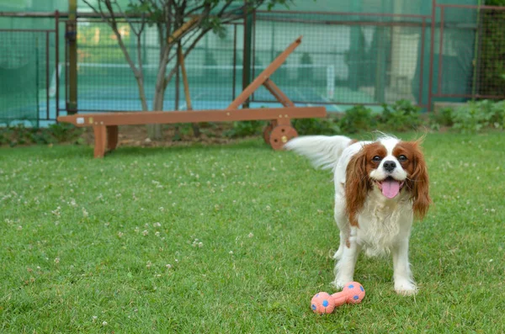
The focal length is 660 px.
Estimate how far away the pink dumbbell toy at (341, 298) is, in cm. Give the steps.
Endpoints: (310, 307), (364, 289)
Actual span ≈ 30.6 cm
Span in pixels = √((364 - 310)² + (307 - 289)²) = 57 px
Depth = focal length × actual span / span in pixels = 660 × 30.6 / 57 = 354.3 cm
